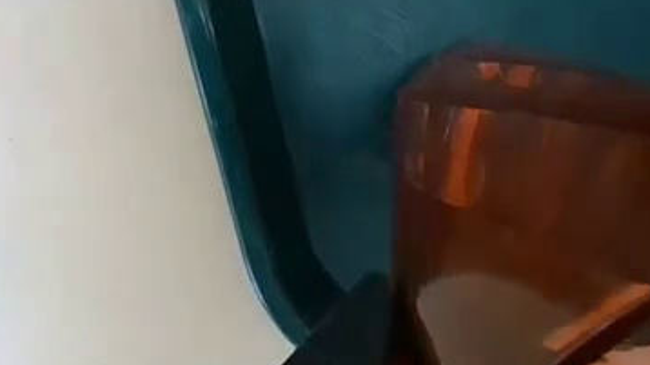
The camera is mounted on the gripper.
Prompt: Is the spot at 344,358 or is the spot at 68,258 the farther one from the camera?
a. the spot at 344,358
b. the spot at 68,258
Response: b

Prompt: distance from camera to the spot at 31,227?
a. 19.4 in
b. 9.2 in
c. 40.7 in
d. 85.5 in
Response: b

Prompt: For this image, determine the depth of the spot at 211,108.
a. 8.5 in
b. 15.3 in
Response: a

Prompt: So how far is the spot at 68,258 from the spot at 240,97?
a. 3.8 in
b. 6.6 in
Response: a

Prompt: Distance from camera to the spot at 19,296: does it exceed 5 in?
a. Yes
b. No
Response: a

